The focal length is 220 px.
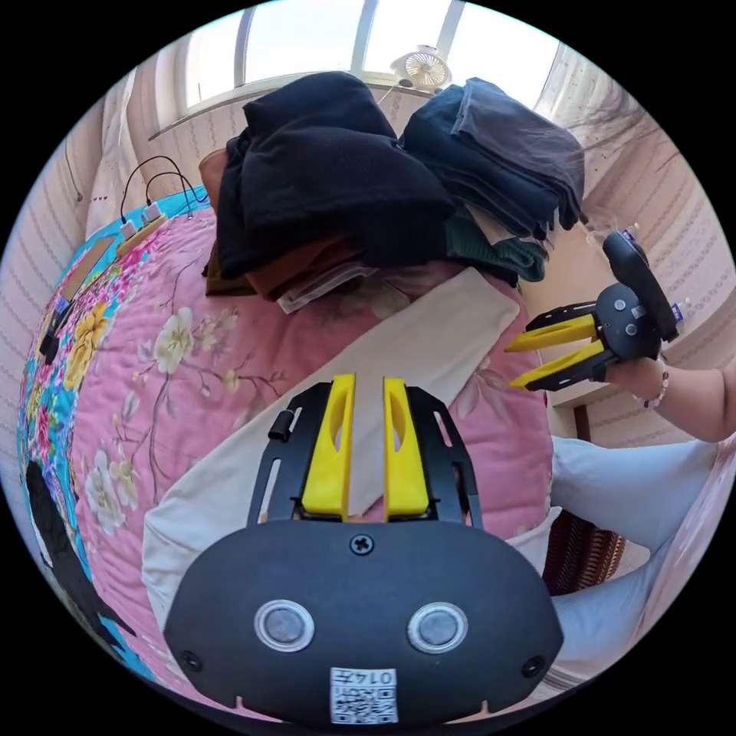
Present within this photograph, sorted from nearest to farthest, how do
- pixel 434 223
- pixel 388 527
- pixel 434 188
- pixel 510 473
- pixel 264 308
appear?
pixel 388 527 < pixel 434 188 < pixel 434 223 < pixel 510 473 < pixel 264 308

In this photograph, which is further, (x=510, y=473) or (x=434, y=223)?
(x=510, y=473)

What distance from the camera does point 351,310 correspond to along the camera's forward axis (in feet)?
0.862

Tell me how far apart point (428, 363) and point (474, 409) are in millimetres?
77

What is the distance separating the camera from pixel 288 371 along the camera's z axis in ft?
0.744

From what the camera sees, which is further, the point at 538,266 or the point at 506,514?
the point at 538,266

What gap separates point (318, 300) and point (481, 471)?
284 millimetres

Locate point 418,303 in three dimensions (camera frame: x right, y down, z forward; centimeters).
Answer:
(6.1, -9.6, 27.6)

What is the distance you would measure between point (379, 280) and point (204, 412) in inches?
10.89

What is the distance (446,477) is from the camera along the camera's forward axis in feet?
0.224

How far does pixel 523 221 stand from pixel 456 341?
0.184m

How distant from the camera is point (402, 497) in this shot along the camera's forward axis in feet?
0.205

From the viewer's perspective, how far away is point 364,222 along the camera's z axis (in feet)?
0.492

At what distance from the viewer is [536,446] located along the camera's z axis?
0.749ft

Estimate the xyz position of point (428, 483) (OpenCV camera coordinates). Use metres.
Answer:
(0.019, 0.037, 0.067)

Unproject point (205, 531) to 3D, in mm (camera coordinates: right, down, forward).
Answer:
(-175, 164, 147)

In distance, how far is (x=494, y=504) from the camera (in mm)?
194

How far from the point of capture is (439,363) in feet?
0.816

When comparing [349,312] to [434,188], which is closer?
[434,188]

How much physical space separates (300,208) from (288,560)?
0.186m

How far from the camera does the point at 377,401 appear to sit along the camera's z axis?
223mm

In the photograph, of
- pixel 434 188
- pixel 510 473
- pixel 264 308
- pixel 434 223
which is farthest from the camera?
pixel 264 308

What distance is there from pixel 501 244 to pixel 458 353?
0.627ft
